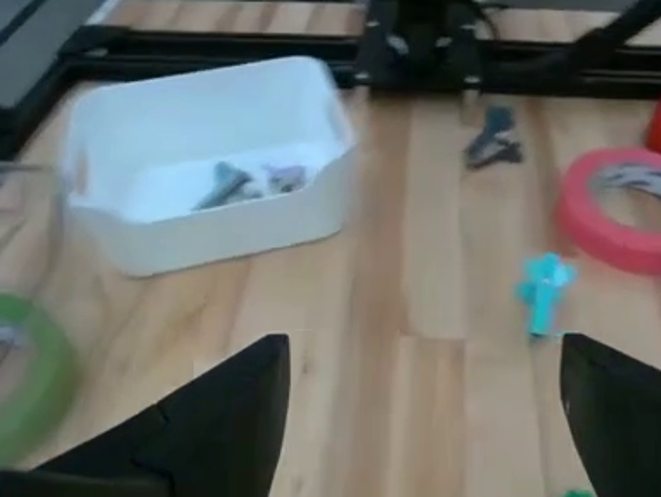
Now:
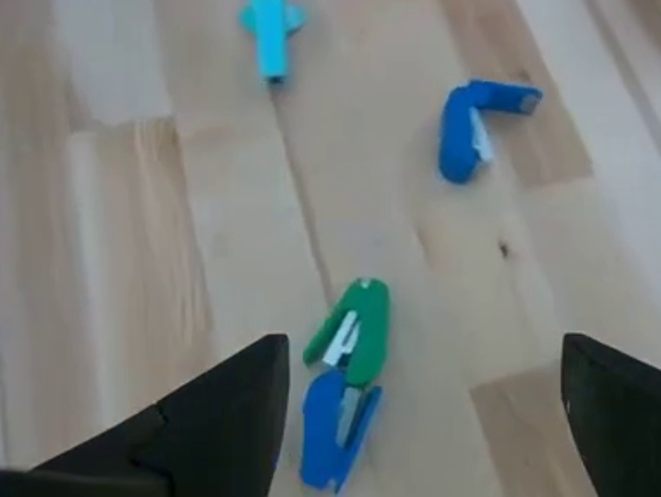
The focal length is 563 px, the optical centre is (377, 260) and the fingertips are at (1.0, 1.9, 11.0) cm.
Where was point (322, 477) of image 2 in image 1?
out of view
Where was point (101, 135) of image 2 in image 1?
[418, 342]
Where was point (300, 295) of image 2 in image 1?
[528, 484]
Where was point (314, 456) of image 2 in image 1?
out of view
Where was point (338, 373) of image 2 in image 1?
out of view
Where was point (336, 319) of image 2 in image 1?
out of view
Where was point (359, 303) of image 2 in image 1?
out of view
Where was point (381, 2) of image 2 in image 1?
[616, 299]
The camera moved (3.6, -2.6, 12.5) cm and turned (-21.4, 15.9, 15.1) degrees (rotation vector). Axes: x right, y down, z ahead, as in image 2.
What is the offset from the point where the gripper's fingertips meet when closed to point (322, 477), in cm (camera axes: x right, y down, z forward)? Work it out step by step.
Same point in image 1: out of view, so can't triangulate
Depth by eye ≈ 18.4 cm
Right of the camera = (x − centre x) × depth / focal length = (322 − 377) × 18.4 / 563 = -1.8 cm
Down from the camera = (y − centre y) × depth / focal length = (477 − 260) × 18.4 / 563 = 7.1 cm
Offset = (right, down, depth) − fingertips = (-1.8, 7.1, 18.4) − (1.0, 1.9, 11.0) = (-2.8, 5.2, 7.4) cm
Between the fingers? no
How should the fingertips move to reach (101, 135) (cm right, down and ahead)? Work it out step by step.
Same point in image 1: (418, 342)
Lens distortion: small
With the camera's turn undone = (418, 342) rotated by (21.4, -15.9, -15.1) degrees = (251, 137)
Shift in x = 251 − 101 = 150 px
Pixels from centre = 251 − 377 = -126 px
Depth = (focal length × move right − pixels from centre × move ahead) / shift = (563 × 3.6 − (-126) × 12.5) / 150 = (2026.8 − (-1575)) / 150 = 3601.8 / 150 = 24.0 cm
Right of the camera = (x − centre x) × depth / focal length = (101 − 377) × 24.0 / 563 = -11.8 cm
Down from the camera = (y − centre y) × depth / focal length = (135 − 260) × 24.0 / 563 = -5.3 cm
Offset = (right, down, depth) − fingertips = (-11.8, -5.3, 24.0) − (1.0, 1.9, 11.0) = (-12.8, -7.2, 13.0) cm
Between the fingers? no
